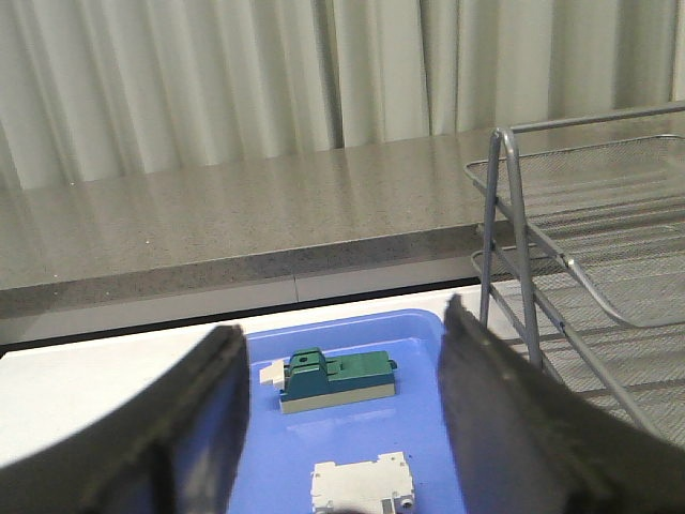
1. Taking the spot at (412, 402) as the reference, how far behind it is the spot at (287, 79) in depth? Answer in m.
0.685
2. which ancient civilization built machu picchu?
machu picchu was built by the inca.
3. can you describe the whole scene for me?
two dark, blurry gripper fingers reach in over a white surface with a blue tray on it, which holds a green object and a white one. a metal wire rack stands on the right. behind it all there's a speckled stone-like ledge and pale curtains.
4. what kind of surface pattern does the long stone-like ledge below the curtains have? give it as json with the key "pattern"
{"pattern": "speckled"}
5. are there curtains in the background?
yes, there are
